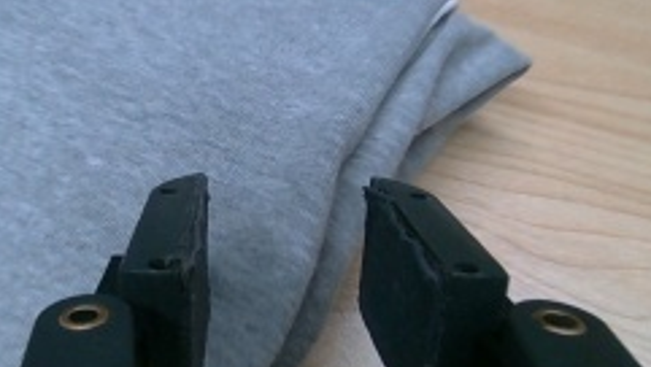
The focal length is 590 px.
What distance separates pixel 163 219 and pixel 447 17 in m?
0.11

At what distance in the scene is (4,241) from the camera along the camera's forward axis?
0.11 metres

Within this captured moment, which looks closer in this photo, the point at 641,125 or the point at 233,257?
the point at 233,257

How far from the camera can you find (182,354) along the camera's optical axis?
0.240 ft

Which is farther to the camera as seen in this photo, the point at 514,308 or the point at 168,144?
the point at 168,144

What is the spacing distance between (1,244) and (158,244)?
5.8 cm

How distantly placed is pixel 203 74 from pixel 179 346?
0.09 m

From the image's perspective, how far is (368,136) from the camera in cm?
13.2

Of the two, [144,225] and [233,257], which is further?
[233,257]

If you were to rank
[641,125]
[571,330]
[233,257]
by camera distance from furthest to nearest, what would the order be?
1. [641,125]
2. [233,257]
3. [571,330]

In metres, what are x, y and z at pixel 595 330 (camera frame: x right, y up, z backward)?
(0.031, -0.017, -0.074)

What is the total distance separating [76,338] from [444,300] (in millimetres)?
44

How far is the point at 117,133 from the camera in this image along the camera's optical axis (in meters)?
0.13

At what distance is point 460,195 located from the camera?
167mm

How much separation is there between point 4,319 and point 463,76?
12.2 centimetres

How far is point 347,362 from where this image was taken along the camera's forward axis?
141 mm

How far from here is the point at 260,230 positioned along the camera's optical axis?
0.11m

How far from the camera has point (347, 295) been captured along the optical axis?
0.481 ft

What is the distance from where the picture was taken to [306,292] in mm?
115

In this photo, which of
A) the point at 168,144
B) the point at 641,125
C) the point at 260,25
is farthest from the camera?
the point at 641,125

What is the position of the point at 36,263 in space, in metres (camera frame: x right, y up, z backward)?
(-0.059, -0.016, -0.112)

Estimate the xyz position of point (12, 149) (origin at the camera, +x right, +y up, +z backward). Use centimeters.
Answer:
(-7.3, 0.8, -12.8)
